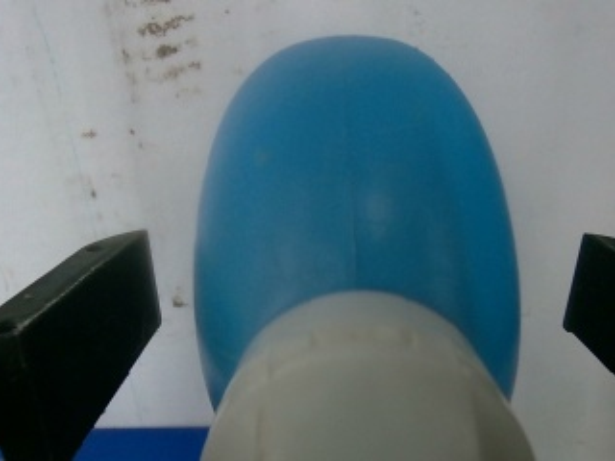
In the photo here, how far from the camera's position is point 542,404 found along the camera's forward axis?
0.240m

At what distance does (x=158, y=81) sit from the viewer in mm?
213

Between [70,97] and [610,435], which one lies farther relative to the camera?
[610,435]

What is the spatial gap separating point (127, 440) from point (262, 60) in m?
0.236

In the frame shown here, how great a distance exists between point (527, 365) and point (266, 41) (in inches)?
8.96

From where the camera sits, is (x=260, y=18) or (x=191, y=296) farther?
(x=191, y=296)

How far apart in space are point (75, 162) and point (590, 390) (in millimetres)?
318

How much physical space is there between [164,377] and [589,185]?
0.862 ft

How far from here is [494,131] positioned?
0.206 m

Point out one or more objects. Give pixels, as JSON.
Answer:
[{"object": "white collar", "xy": [364, 394]}, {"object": "bottle", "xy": [354, 181]}]

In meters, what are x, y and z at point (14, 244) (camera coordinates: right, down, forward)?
(-0.169, 0.008, 0.242)

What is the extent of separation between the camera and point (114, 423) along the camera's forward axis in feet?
0.877

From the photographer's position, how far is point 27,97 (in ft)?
0.721

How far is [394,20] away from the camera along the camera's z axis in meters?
0.197

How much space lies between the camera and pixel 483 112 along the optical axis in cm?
20.4

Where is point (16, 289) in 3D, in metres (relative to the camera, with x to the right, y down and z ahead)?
(-0.172, 0.035, 0.248)

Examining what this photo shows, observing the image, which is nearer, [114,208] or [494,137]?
[494,137]

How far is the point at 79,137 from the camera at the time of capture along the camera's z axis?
22.3 centimetres
